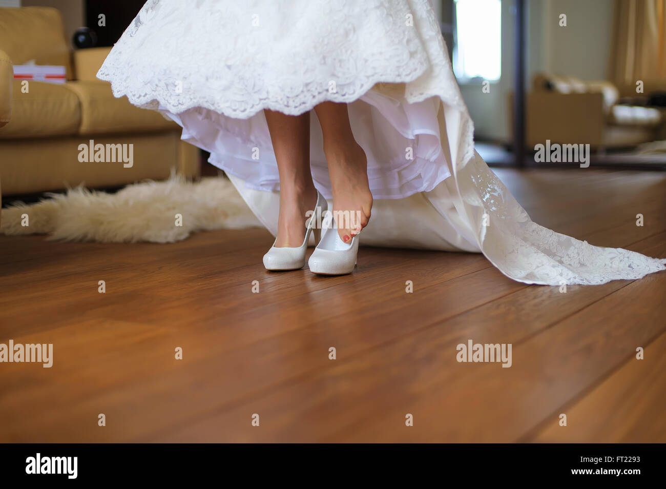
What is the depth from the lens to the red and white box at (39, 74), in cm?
267.6
